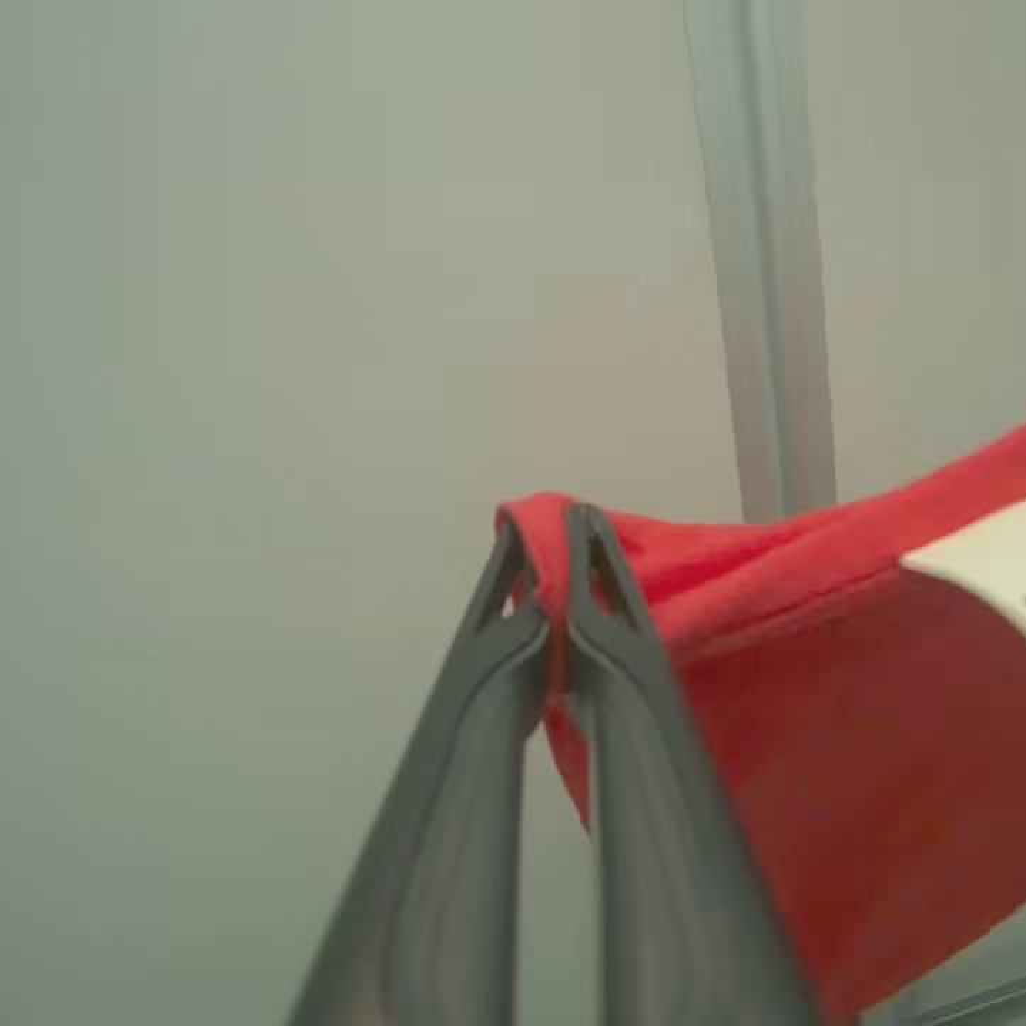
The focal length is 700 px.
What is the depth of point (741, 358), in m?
0.37
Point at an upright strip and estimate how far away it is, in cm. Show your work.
Location: (763, 257)
Edge pixels: (715, 262), (820, 254)
Size in pixels = √((820 − 715)² + (262 − 254)²) = 105 px
Actual size ≈ 5.6 cm
Depth = focal length × actual size ÷ size in pixels = 700 × 5.6 ÷ 105 = 37.3 cm
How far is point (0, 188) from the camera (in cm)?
27.0
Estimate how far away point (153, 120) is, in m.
0.28
